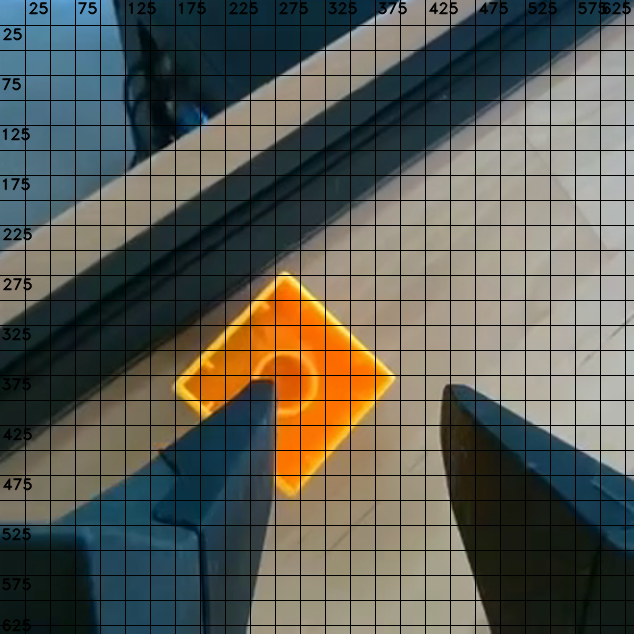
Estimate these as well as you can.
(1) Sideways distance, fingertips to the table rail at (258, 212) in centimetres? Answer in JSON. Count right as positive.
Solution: {"right_cm": -2.0}
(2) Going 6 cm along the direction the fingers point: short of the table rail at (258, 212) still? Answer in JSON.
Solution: {"value": false}
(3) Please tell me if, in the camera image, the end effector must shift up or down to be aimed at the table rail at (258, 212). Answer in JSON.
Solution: {"value": "up"}
